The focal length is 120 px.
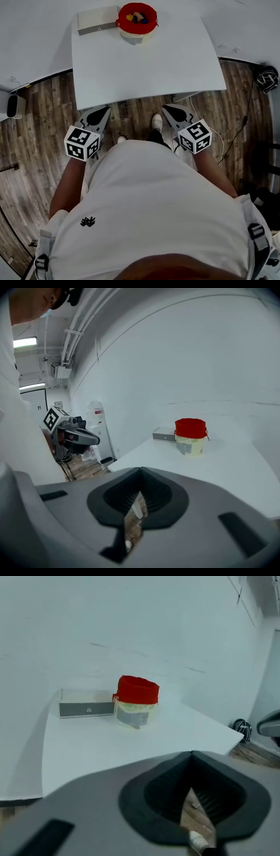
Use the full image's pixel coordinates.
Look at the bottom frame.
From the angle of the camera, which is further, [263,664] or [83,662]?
[263,664]

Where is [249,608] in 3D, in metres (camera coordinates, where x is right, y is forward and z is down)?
(1.368, 0.853, -1.472)

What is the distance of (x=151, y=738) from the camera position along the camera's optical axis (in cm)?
50.7

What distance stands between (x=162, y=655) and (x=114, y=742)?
1.970 feet

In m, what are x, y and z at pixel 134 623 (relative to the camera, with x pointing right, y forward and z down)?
(-0.061, 0.585, -0.481)

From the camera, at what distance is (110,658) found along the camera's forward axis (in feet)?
2.080

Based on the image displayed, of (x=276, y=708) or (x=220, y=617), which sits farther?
(x=276, y=708)

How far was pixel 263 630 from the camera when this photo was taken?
1.188 meters

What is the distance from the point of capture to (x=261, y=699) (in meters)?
1.584

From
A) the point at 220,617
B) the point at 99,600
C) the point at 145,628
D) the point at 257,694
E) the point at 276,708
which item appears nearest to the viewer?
the point at 99,600

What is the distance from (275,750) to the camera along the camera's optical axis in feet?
4.705

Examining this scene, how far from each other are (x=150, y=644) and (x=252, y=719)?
2.466 meters

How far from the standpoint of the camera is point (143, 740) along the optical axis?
0.492m

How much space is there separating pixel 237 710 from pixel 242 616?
1.723m

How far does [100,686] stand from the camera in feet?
2.244

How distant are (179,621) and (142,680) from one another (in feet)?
1.659

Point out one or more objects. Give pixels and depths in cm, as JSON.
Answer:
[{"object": "red container", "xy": [137, 697], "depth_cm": 49.4}]

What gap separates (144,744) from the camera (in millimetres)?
470
